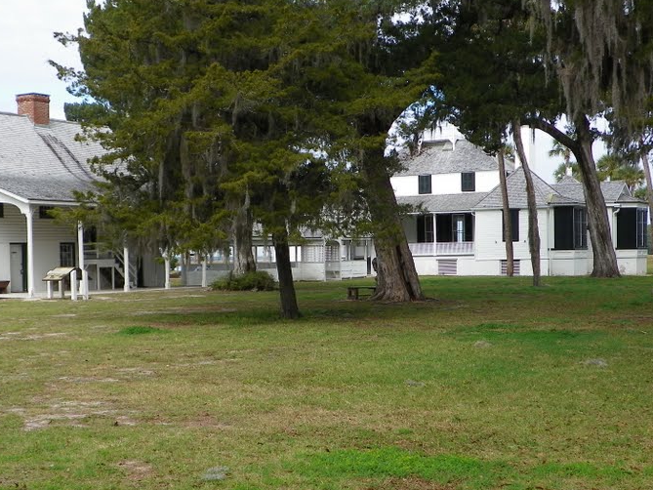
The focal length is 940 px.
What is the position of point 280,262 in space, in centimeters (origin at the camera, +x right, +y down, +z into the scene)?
(-98, 36, 1993)

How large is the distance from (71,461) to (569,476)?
3665 millimetres

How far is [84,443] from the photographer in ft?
25.0

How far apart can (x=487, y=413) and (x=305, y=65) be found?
1084 centimetres

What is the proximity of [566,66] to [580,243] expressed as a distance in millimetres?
30194

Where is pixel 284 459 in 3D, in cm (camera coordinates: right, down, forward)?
(-32, 163, 707)

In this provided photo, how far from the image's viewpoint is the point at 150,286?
38.7m

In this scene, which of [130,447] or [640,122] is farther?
[640,122]

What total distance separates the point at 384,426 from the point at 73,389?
4.04 metres

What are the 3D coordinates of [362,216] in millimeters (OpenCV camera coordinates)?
(700, -559, 18327)

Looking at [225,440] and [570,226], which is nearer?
[225,440]

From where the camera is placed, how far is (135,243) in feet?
60.1

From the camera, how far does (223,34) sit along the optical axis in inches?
699

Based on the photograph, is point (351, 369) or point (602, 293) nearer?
point (351, 369)

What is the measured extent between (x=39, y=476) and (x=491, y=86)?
622 inches

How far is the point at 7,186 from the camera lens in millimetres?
30858

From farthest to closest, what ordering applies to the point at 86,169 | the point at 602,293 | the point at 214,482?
the point at 86,169 → the point at 602,293 → the point at 214,482

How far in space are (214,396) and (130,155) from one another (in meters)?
9.55

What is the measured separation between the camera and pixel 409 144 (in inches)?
922

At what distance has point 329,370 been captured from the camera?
1190 cm

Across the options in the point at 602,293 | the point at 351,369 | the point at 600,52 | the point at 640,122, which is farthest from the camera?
the point at 602,293

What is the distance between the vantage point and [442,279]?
42.8 metres

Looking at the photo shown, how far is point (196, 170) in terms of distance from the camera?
56.9ft
